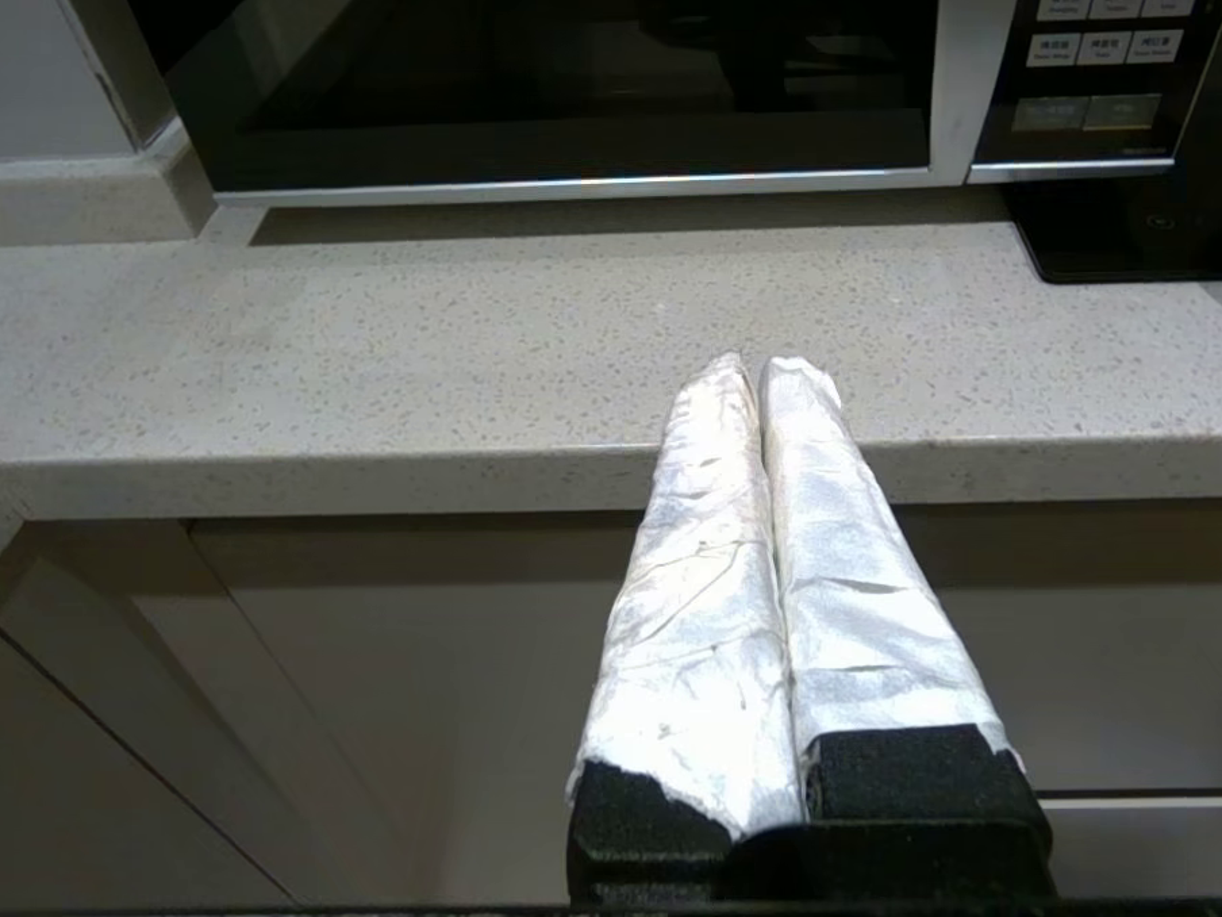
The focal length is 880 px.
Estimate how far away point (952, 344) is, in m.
0.393
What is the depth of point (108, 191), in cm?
47.0
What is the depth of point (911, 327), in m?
0.402
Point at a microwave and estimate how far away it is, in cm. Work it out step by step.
Position in the image: (400, 73)
Endpoints: (162, 74), (1203, 74)
Apparent span = 1203 - 162 = 1041 px
True span ≈ 48.0 cm
Distance = focal length × true span / apparent span = 880 × 48.0 / 1041 = 40.6 cm
